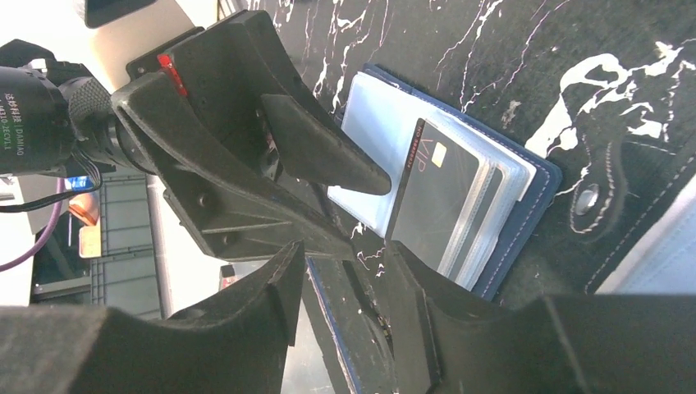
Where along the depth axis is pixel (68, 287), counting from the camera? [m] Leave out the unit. 2.271
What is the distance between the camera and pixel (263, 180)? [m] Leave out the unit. 0.166
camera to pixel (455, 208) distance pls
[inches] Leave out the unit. 6.9
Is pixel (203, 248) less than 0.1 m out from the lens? No
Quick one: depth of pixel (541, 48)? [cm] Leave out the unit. 14.4
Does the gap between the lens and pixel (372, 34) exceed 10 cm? Yes
